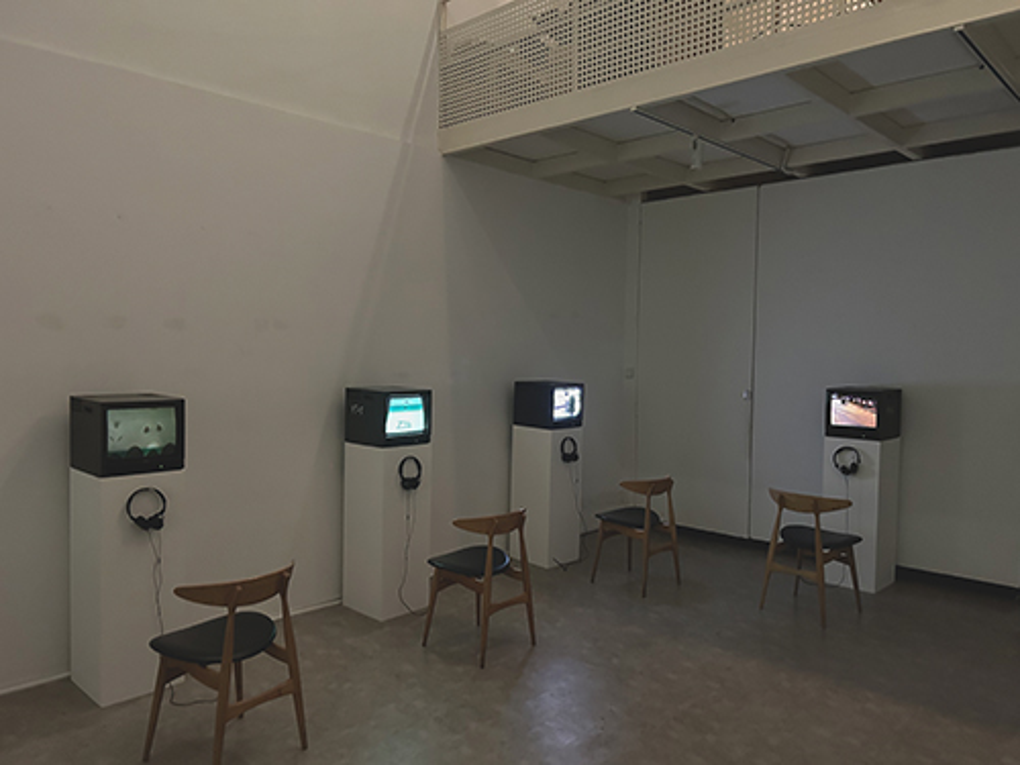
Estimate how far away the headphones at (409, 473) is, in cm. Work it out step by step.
Endpoints: (409, 455), (409, 491)
Physical span ≈ 23.8 cm
Apparent span = 491 − 455 = 36 px
Focal length ≈ 770 px
Depth = focal length × physical span ÷ apparent span = 770 × 23.8 ÷ 36 = 509.1 cm
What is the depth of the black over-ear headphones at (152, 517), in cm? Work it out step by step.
Endpoints: (146, 486), (146, 531)
Physical span ≈ 22.1 cm
Apparent span = 531 − 486 = 45 px
Depth = focal length × physical span ÷ apparent span = 770 × 22.1 ÷ 45 = 378.2 cm
